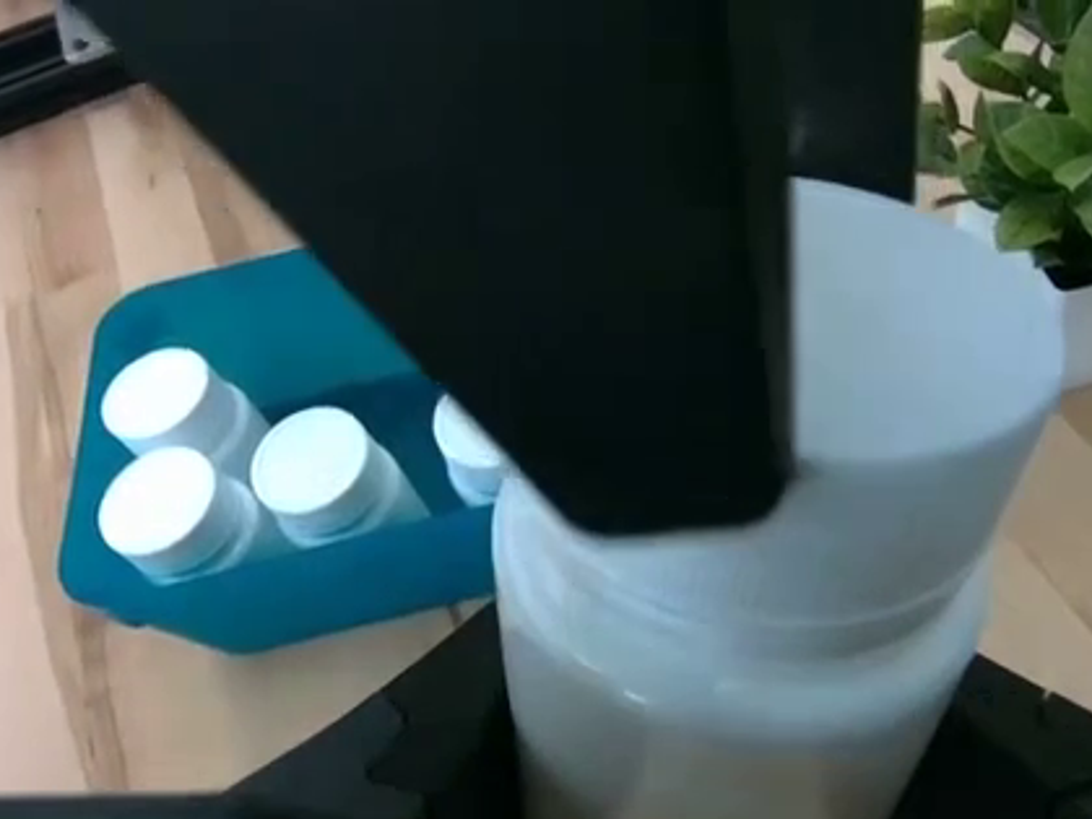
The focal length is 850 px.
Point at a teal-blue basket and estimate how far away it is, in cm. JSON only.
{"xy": [266, 313], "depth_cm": 31.2}
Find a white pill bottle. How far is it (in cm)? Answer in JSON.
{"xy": [739, 659], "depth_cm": 5.6}
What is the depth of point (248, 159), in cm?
3.3
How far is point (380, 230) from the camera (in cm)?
3.4
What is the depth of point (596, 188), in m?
0.03
